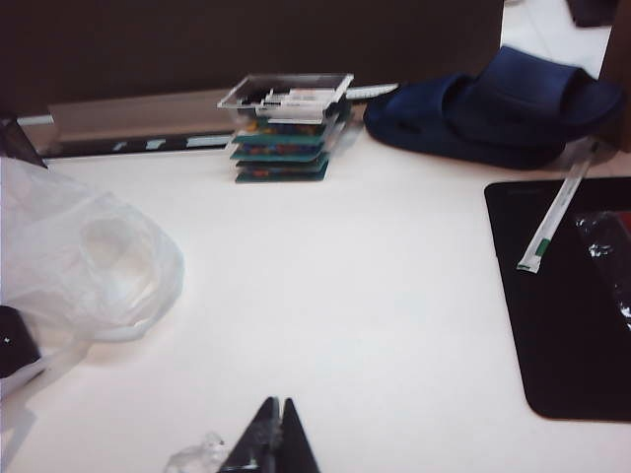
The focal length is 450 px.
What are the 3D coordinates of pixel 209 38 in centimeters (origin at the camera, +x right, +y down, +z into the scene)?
(-17.9, -31.4, 72.1)

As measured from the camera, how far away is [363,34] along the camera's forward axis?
0.68 meters

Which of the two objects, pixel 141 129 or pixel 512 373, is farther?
pixel 141 129

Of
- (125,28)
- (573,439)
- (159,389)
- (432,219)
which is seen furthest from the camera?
(125,28)

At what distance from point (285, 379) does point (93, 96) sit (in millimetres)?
701

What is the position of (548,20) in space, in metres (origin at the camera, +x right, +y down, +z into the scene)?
(0.452, -0.427, 0.894)

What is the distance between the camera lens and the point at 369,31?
2.226ft

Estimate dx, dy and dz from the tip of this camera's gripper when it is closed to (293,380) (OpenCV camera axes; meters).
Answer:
(-0.015, 0.087, 0.286)

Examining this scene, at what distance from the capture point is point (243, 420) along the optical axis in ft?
1.19

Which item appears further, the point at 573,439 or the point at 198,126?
the point at 198,126

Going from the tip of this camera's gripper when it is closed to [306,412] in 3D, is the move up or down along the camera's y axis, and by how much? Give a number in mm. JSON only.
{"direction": "down", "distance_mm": 105}

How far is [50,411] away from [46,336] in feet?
0.32

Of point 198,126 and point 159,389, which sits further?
point 198,126

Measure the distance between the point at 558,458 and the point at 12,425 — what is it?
442mm

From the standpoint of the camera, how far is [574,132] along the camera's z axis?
490mm

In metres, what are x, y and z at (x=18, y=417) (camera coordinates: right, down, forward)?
(-0.270, 0.162, 0.399)

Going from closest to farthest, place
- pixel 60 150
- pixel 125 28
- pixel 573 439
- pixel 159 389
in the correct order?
pixel 573 439
pixel 159 389
pixel 125 28
pixel 60 150

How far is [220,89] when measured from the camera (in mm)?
775

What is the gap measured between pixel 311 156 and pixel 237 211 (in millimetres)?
123

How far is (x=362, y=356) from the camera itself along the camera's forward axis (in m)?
0.39

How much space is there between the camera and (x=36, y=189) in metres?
0.54

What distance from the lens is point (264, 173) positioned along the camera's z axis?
24.76 inches

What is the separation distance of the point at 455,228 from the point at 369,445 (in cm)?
25.4

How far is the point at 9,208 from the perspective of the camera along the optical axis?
518 mm

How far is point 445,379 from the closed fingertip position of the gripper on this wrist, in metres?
0.30

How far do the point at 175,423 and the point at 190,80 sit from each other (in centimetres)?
59.5

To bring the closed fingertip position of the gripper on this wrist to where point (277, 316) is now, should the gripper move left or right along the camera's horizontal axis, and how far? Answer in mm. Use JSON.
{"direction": "left", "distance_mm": 34}
